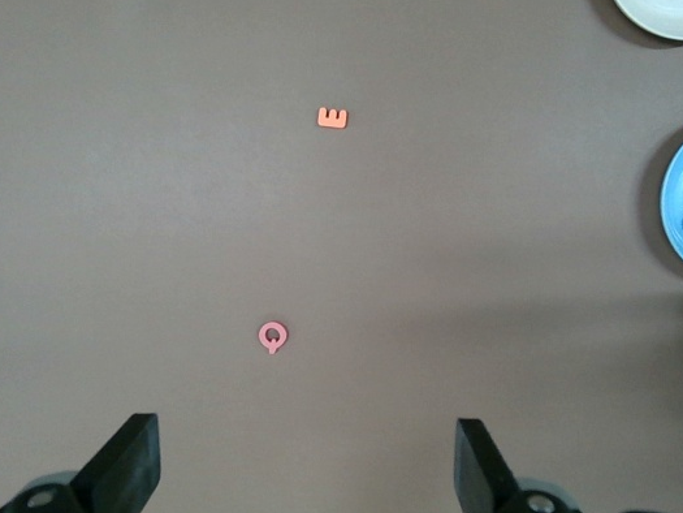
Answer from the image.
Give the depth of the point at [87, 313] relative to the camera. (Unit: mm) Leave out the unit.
615
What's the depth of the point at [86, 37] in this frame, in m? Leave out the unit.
0.580
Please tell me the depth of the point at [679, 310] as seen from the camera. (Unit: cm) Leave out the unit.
60.4
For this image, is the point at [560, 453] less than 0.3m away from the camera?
No.
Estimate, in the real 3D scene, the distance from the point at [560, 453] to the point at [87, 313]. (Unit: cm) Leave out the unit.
60.8
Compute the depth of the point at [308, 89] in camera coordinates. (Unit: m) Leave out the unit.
0.582
